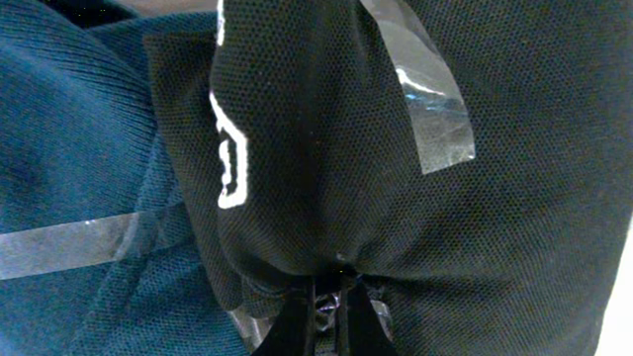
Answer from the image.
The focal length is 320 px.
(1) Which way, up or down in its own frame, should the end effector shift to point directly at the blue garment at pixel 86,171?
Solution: Up.
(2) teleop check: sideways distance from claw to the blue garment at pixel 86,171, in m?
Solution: 0.061 m to the left.
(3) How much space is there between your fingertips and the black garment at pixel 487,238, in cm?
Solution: Around 5.1 cm.
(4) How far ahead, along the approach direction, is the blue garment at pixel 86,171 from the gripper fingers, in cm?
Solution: Around 0.7 cm.
